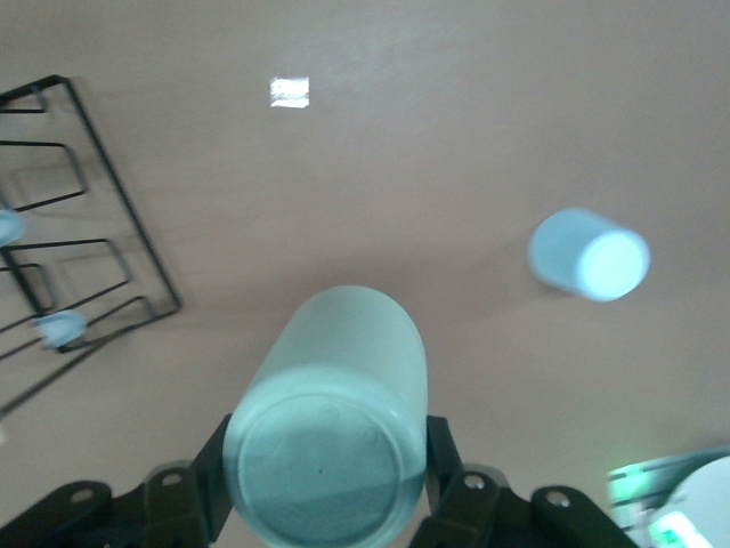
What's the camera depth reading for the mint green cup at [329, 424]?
11 centimetres
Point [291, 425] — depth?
12 centimetres
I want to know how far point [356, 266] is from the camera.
43 centimetres
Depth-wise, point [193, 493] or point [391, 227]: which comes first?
Point [193, 493]
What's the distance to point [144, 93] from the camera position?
39 centimetres
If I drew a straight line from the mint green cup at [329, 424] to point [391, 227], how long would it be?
32 centimetres
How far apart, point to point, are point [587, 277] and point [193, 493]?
33 centimetres
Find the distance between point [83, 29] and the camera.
37 centimetres
